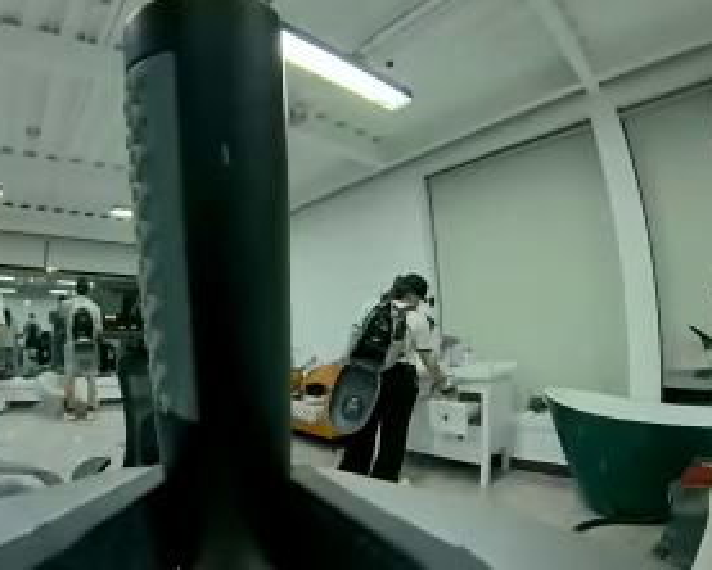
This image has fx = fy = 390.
depth at the point at <39, 252>: 414 centimeters
depth at the point at <523, 332>: 324 centimeters
depth at the point at <68, 214>: 446 centimeters
depth at the point at <320, 173>: 447 centimeters
depth at the point at <307, 399>: 397 centimeters
depth at the point at <312, 414>: 366 centimeters
the point at <471, 242> camera range: 358 centimeters
